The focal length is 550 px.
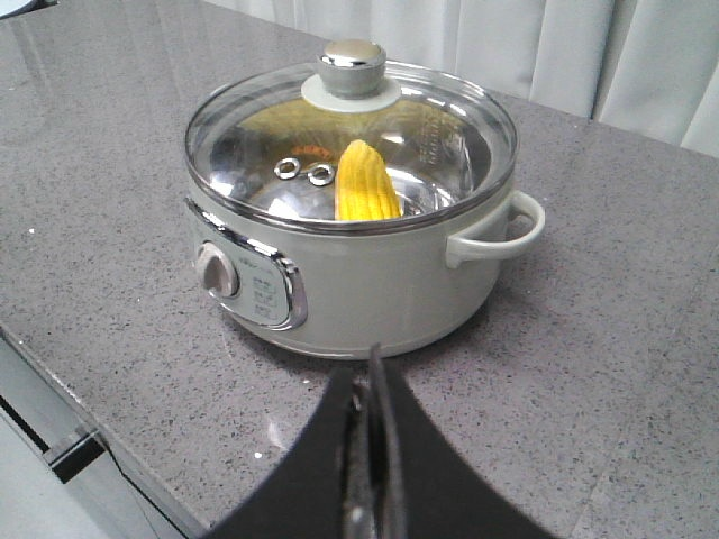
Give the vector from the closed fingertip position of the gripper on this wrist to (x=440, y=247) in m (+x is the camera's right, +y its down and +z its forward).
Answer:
(0.049, -0.037, 0.221)

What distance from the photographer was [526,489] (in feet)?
1.125

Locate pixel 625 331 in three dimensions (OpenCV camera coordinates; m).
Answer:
(0.212, 0.059, 0.438)

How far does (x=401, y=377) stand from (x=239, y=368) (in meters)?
0.329

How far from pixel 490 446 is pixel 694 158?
18.29 inches

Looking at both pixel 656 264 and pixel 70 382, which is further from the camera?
pixel 656 264

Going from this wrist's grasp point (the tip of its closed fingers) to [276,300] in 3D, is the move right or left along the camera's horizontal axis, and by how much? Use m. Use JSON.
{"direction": "left", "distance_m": 0.053}

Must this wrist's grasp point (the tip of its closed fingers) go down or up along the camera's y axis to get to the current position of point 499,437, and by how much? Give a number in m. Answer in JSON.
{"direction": "down", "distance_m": 0.088}

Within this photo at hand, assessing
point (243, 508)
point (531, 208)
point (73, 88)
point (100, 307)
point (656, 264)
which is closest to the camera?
point (243, 508)

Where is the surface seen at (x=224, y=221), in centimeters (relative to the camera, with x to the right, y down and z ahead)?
(-8.3, -2.2, 34.9)

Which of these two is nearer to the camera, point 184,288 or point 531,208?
point 531,208

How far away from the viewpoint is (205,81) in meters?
0.801

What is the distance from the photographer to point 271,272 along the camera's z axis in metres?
0.339

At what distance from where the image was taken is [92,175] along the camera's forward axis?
2.019 feet

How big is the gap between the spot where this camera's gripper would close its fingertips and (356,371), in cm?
29.4

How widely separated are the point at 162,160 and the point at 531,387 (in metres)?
0.471

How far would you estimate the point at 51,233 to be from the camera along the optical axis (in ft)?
1.768

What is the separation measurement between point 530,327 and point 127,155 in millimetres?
487

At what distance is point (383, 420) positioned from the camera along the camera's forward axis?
0.300 ft

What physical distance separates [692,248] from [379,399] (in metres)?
0.521

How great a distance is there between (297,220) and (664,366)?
29.7cm

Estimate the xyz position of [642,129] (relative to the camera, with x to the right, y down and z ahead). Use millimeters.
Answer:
(349, -155, 680)

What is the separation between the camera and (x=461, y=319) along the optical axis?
0.398 meters

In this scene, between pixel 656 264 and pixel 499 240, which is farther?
pixel 656 264

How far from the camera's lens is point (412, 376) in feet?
1.334

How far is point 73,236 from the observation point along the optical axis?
1.752 feet

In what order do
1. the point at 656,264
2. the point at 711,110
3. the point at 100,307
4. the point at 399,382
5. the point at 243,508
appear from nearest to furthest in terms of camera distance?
the point at 243,508 < the point at 399,382 < the point at 100,307 < the point at 656,264 < the point at 711,110
